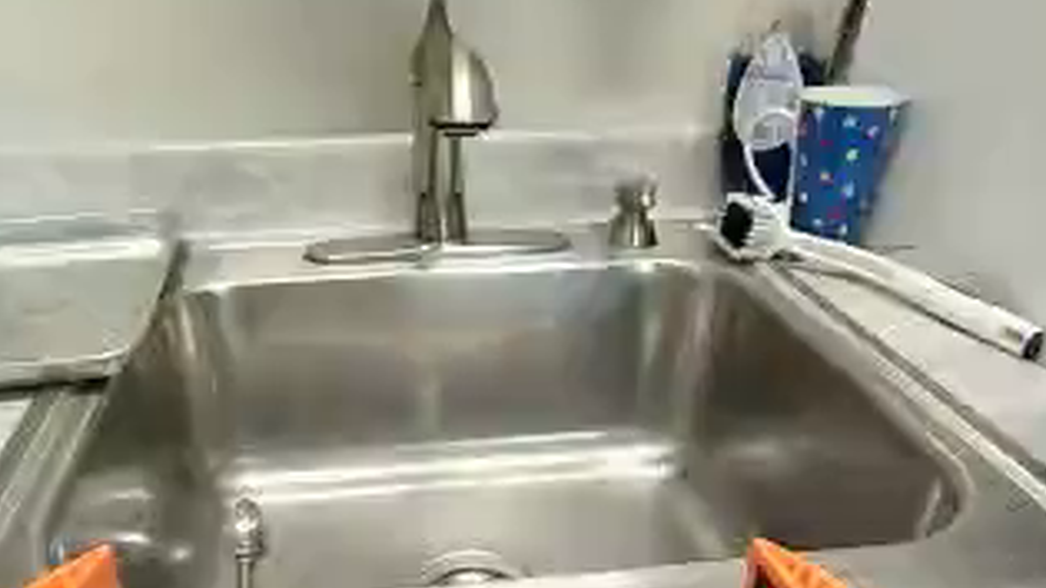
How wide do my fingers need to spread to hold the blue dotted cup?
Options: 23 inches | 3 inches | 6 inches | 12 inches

3 inches

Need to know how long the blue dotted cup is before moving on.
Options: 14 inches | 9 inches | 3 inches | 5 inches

5 inches

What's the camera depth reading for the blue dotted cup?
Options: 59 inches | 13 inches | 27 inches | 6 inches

27 inches

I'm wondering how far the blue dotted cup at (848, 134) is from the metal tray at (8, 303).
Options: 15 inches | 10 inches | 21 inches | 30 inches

30 inches

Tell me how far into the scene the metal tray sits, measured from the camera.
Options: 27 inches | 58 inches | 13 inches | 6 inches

27 inches

